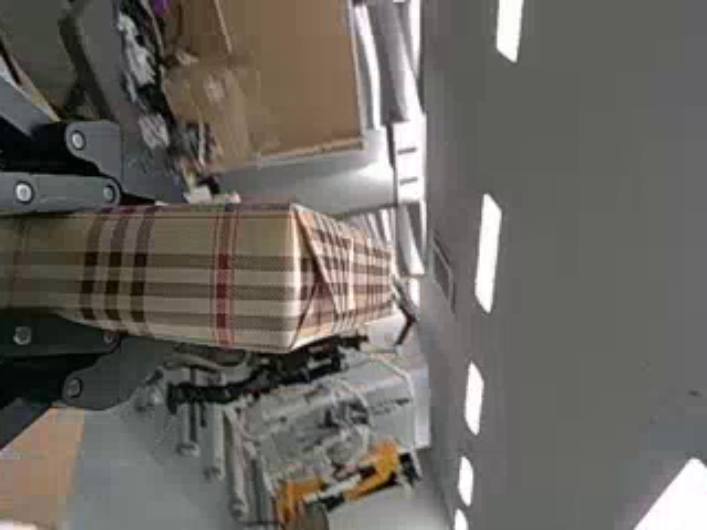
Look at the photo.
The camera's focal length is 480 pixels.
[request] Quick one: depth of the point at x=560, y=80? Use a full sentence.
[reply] The point at x=560, y=80 is at a depth of 2.642 m.
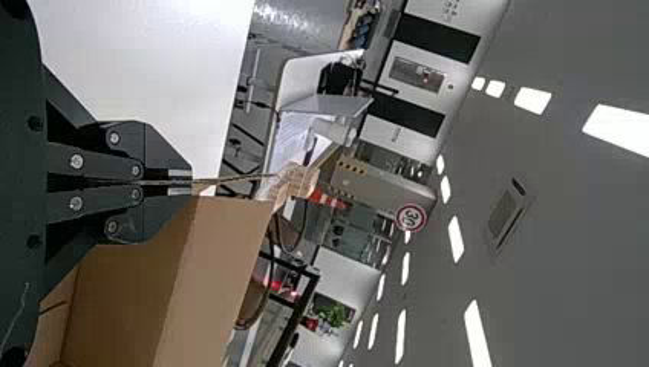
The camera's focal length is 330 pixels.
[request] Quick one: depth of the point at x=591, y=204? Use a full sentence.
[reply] The point at x=591, y=204 is at a depth of 2.625 m.
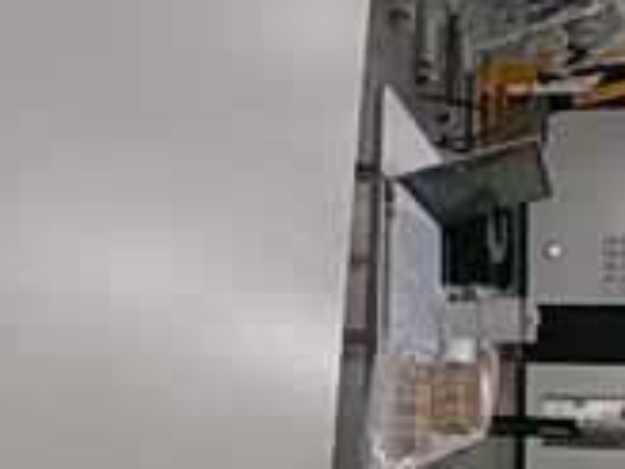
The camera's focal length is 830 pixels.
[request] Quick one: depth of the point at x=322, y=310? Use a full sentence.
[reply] The point at x=322, y=310 is at a depth of 0.624 m.
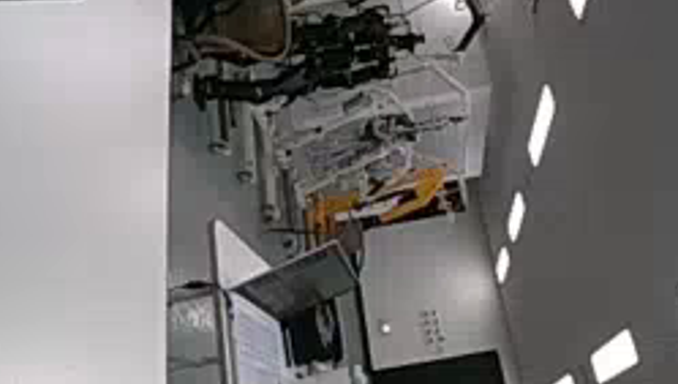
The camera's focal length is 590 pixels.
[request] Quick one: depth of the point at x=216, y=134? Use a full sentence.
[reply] The point at x=216, y=134 is at a depth of 3.782 m.
